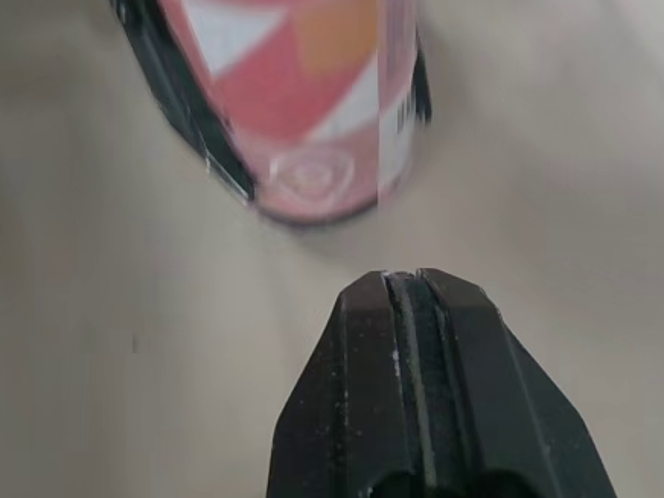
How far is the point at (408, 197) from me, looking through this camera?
21.1 centimetres
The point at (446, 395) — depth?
6.5 centimetres
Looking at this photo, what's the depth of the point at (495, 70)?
23.2 centimetres
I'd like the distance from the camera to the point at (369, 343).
7.1 centimetres
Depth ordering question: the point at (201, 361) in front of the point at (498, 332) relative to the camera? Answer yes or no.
no
